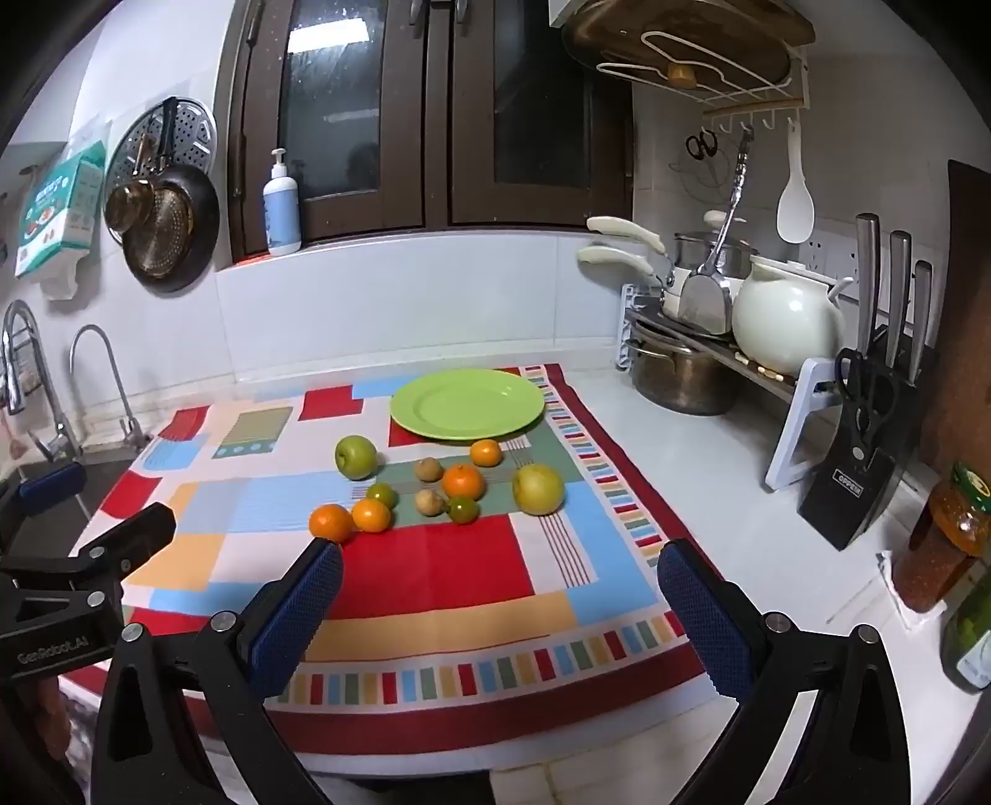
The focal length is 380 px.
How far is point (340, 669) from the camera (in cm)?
21.3
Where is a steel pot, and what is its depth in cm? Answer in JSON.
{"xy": [676, 376], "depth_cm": 53.4}
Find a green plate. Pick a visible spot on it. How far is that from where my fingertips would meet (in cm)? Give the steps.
Where the fingertips would meet: pixel (504, 530), depth ≈ 12.9 cm
Green plate: pixel (456, 404), depth ≈ 56.3 cm
Forward = object depth − fingertip depth = 56.3 − 12.9 = 43.4 cm
Right of the fingertips ≈ -6.8 cm
Down from the fingertips ≈ -6.8 cm
Distance = √(forward² + right² + down²) = √(43.4² + (-6.8)² + (-6.8)²) = 44.5 cm
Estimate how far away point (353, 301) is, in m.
0.564
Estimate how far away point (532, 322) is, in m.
0.651
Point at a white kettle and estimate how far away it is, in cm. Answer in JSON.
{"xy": [786, 308], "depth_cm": 32.0}
